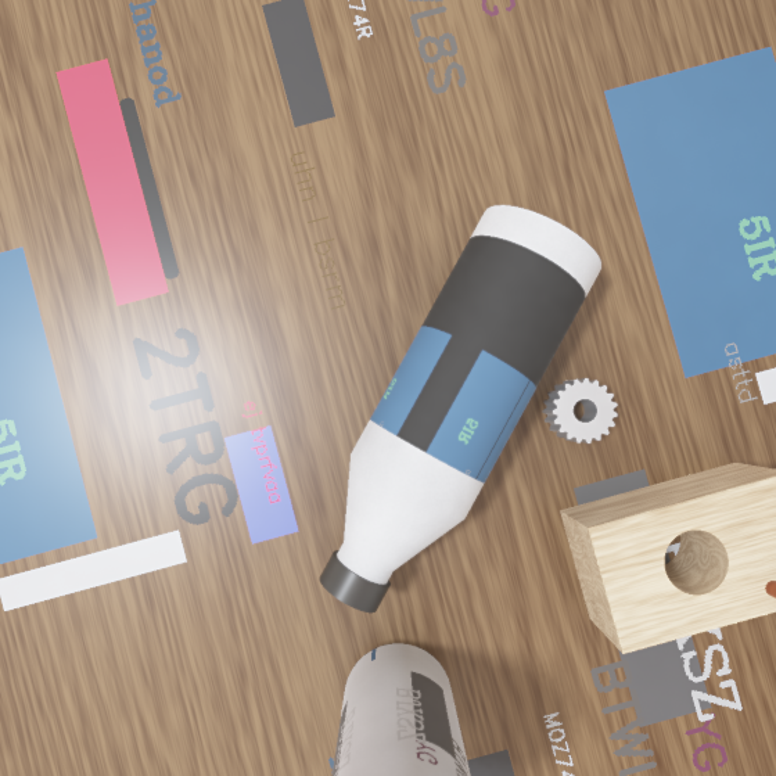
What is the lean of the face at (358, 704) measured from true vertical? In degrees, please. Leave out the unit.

0

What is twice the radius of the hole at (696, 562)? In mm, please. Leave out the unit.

28

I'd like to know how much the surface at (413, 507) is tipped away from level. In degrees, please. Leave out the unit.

26

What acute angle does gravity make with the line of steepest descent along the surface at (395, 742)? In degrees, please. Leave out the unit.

0

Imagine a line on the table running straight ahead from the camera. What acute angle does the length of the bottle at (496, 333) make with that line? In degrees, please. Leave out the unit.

28

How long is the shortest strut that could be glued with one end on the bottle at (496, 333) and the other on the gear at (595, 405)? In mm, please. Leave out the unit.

14

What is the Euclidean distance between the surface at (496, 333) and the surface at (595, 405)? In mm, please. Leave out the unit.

75

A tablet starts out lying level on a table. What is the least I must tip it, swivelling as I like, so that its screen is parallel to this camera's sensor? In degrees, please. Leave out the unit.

1

